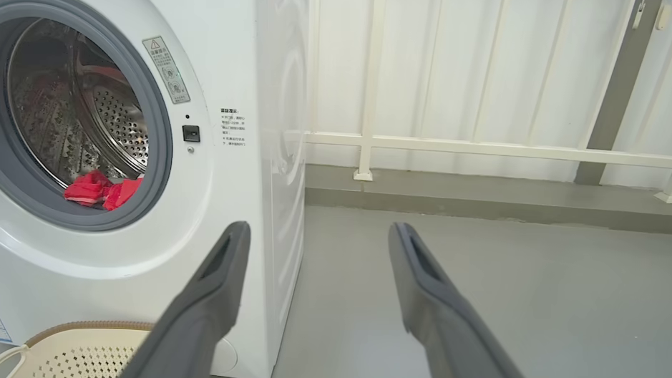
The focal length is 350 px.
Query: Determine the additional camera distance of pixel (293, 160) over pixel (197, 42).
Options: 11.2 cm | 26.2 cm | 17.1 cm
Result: 26.2 cm
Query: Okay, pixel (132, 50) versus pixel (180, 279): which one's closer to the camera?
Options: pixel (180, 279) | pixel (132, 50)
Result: pixel (132, 50)
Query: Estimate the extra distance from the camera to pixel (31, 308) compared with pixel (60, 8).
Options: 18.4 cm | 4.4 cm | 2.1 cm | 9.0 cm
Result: 18.4 cm
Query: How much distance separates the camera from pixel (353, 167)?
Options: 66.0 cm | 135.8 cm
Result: 135.8 cm
